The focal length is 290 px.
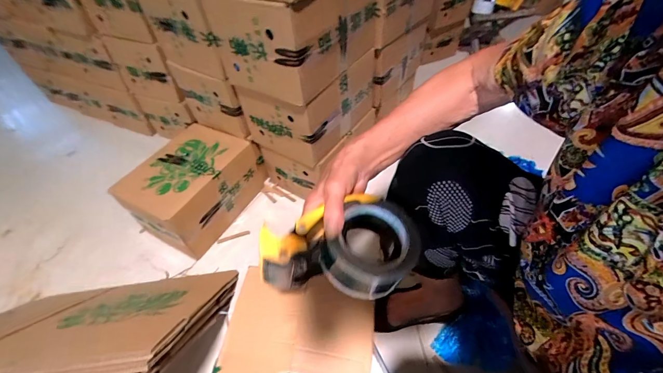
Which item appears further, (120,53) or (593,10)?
(120,53)

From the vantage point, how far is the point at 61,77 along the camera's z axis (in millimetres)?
1086

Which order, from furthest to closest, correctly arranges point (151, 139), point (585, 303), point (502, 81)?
point (151, 139) > point (502, 81) > point (585, 303)

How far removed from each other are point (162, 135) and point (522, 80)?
1.15 meters

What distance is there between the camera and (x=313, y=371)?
32.7cm

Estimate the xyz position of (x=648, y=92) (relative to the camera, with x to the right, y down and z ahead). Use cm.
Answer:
(21.0, -6.2, 19.5)

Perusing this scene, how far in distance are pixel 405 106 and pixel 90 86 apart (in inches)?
46.94

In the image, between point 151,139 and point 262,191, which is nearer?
point 262,191

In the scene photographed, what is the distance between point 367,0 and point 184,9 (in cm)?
39.6

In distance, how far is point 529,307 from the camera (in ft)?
1.14

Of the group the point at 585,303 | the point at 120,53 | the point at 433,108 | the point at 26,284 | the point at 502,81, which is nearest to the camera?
the point at 585,303

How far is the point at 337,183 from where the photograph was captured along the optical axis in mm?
344

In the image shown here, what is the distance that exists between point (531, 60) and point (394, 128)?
0.16m

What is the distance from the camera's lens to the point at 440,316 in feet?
1.99

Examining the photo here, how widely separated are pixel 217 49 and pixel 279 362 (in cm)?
57.9

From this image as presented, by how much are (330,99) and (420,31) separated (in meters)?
0.47

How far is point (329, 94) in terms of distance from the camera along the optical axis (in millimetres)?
650

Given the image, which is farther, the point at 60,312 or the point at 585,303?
the point at 60,312

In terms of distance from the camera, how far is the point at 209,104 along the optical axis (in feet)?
2.53

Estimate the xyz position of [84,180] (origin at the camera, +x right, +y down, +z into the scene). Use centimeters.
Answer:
(-85.4, -2.1, 101.8)

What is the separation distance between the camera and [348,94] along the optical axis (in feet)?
2.38

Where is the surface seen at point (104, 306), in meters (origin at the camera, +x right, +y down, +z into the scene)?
(-0.427, 0.225, 0.553)

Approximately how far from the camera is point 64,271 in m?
0.75
